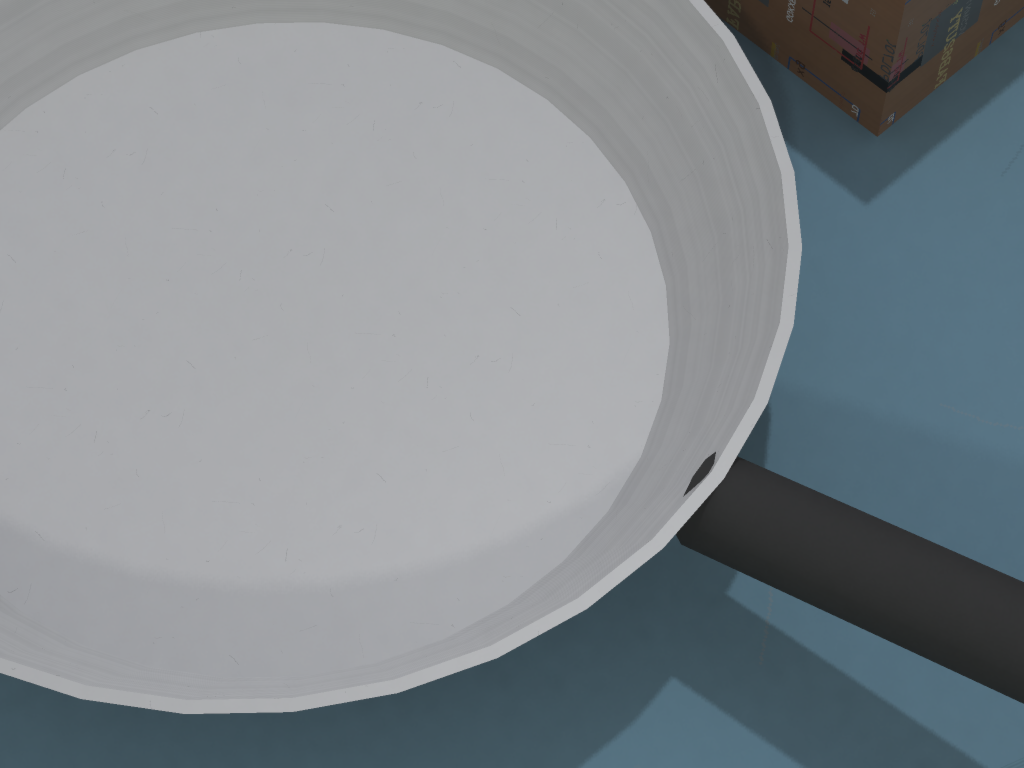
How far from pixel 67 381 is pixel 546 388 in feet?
0.367

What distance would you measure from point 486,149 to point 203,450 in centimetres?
10.8

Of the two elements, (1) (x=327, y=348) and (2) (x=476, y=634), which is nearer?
(2) (x=476, y=634)

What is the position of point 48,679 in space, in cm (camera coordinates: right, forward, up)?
(-9.1, 46.0, -5.8)

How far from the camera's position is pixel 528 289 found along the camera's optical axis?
0.559m

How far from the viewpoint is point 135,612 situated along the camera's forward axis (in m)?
0.513

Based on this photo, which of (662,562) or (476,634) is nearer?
(476,634)

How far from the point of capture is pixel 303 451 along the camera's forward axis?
0.535 m

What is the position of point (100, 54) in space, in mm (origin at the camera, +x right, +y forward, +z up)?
(-105, 595, 84)

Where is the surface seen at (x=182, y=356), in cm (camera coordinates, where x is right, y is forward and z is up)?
(-7.8, 54.9, 0.6)

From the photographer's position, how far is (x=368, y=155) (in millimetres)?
581

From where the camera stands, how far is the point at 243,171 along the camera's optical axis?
22.76 inches

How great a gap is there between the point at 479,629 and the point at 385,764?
0.116 feet

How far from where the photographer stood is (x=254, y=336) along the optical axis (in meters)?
0.552

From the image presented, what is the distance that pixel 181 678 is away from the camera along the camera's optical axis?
0.492m

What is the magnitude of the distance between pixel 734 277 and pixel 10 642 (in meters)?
0.180

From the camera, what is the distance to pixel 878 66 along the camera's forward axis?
568 mm

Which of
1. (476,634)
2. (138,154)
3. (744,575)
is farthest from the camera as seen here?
(138,154)

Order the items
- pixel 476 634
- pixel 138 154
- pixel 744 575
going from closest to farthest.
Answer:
pixel 476 634 → pixel 744 575 → pixel 138 154

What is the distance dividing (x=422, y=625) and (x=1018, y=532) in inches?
5.38

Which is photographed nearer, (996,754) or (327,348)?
(996,754)

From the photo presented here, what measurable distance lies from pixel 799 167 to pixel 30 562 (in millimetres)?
212

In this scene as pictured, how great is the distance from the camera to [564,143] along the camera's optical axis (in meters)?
0.582
